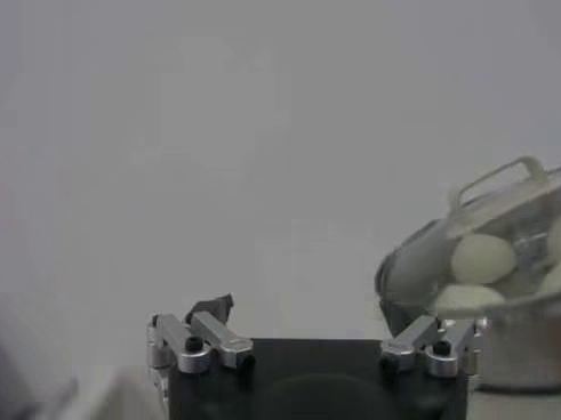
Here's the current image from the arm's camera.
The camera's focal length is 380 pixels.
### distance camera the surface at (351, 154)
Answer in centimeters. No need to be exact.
I'd estimate 53 centimeters.

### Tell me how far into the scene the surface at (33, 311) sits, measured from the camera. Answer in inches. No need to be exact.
I'd say 24 inches.

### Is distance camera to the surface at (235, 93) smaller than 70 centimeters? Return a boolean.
True

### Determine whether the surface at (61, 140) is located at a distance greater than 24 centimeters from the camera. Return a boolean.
True

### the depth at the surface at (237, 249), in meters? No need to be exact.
Close to 0.56 meters.

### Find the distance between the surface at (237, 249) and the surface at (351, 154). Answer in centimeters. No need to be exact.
Approximately 22 centimeters.

